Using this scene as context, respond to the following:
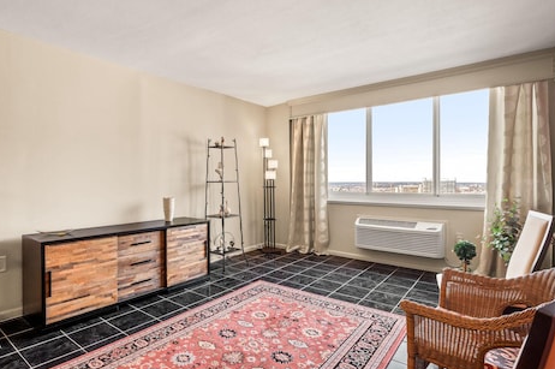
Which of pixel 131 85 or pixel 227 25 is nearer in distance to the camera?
pixel 227 25

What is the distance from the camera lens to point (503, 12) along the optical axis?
9.37 feet

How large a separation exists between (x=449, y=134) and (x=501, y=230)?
1.38 meters

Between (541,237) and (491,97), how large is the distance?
2300mm

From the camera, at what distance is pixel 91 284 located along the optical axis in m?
2.74

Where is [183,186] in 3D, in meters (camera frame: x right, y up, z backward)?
(-1.29, -0.03, -4.29)

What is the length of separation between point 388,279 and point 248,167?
106 inches

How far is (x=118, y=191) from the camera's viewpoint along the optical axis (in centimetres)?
351

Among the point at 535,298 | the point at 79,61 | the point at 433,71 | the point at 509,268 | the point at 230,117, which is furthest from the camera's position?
the point at 230,117

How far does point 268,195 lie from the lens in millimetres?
5769

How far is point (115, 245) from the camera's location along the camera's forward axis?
294cm

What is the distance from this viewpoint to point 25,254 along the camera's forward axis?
2664 millimetres

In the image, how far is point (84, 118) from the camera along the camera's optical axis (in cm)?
320

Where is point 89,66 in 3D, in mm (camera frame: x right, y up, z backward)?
(-1975, 1229, -3237)

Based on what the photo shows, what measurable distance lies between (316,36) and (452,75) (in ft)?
6.80

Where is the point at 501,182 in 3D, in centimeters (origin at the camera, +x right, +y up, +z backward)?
(242, 2, -387)

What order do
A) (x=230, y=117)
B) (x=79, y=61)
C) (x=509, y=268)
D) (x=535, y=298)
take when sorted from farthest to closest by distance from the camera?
(x=230, y=117) → (x=79, y=61) → (x=509, y=268) → (x=535, y=298)

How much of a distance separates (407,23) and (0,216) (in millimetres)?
3880

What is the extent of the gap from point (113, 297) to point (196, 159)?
7.06 ft

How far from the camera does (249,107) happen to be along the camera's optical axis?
5488mm

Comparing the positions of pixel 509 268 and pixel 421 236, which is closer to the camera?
pixel 509 268

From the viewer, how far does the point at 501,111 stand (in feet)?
12.9

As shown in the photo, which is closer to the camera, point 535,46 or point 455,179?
point 535,46
